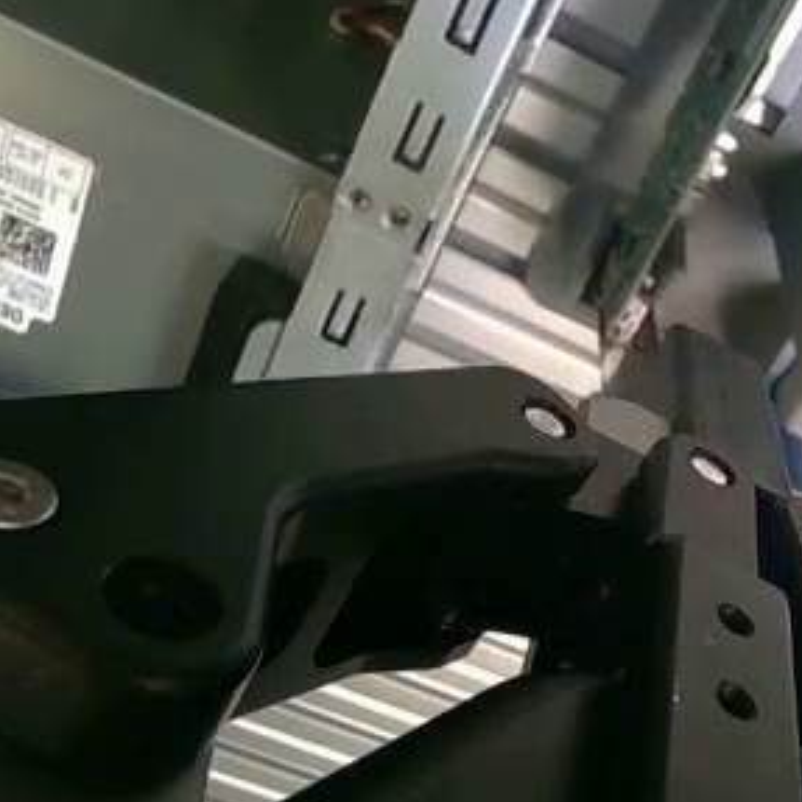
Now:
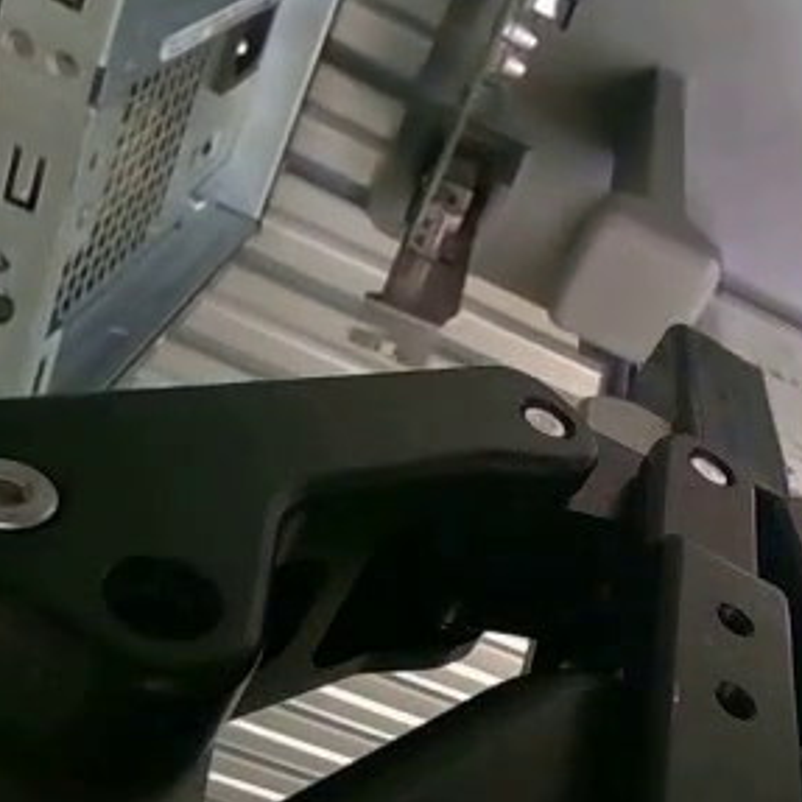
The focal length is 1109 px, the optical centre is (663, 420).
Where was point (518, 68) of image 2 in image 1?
[721, 170]
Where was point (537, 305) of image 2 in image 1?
hidden
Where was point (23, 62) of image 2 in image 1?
[360, 216]
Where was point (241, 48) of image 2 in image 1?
hidden
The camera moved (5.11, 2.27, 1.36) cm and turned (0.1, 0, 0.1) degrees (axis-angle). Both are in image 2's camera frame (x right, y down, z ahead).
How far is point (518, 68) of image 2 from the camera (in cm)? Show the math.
In image 1: (721, 170)
Lens distortion: small
With the camera's turn undone = (721, 170) rotated by (-0.1, 0, -0.1) degrees = (721, 172)
Disparity in x = 721 - 518 = 203 px
Pixels from centre = 721 - 663 = 58 px
Depth = (focal length * move right - pixels from centre * move ahead) / disparity = (1109 * 5.11 - 58 * 1.36) / 203 = (5666.99 - 78.88) / 203 = 5588.11 / 203 = 27.5 cm
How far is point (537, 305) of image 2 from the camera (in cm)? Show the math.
In image 1: hidden, so can't triangulate
Depth by eye ~ 37.9 cm
